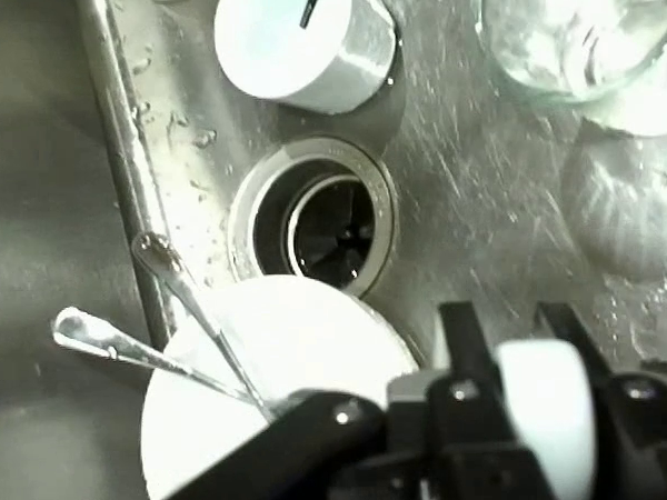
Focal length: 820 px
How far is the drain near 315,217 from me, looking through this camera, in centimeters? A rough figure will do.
49cm.

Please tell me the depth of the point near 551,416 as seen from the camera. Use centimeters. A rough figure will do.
13cm.

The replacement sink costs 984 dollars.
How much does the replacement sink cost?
It costs 984 dollars.

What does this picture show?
It shows a robot's black gripper over a metal sink holding some dishes and utensils.

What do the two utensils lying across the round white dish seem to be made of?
They seem to be made of shiny metal.

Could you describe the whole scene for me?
A wet, scratched metal sink is seen from above, with a round drain opening in it. A round white dish with two metal utensils resting on it sits near the drain, along with a white cup-like item and a clear glassy container. Black gripper parts reach in from the bottom, near a smooth white object.

